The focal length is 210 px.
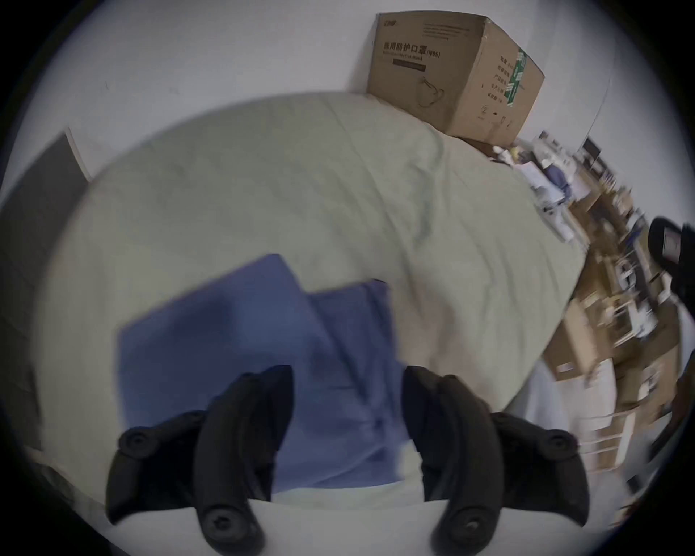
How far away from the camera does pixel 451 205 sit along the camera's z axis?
29.7 centimetres

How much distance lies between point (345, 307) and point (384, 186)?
207 millimetres

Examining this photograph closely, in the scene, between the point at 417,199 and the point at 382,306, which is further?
the point at 417,199

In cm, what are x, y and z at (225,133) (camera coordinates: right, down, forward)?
(-30.2, -36.1, 36.4)

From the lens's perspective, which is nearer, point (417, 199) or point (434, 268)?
point (434, 268)

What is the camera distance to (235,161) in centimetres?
29.1

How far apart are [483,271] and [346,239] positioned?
18.7 centimetres

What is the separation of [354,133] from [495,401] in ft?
1.77

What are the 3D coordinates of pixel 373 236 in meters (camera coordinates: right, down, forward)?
(0.029, -0.050, 0.234)

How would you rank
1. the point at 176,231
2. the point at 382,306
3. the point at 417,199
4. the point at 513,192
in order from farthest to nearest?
1. the point at 513,192
2. the point at 417,199
3. the point at 176,231
4. the point at 382,306

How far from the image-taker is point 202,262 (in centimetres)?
18.7

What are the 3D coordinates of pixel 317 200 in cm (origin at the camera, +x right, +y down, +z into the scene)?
(-4.0, -10.2, 25.4)

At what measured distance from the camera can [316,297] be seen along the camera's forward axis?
0.18 meters

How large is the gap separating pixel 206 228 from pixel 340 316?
196 mm

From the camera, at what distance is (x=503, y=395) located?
164 millimetres

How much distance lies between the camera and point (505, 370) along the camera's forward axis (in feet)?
0.58

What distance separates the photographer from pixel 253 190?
25.3 centimetres

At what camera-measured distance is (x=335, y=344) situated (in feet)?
0.52

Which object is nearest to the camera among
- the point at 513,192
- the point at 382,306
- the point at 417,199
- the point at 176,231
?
the point at 382,306

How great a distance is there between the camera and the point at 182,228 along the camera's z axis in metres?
0.21

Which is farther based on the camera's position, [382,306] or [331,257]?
[331,257]

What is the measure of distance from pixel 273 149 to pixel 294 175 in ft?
0.37

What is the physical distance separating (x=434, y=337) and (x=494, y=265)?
0.525 ft
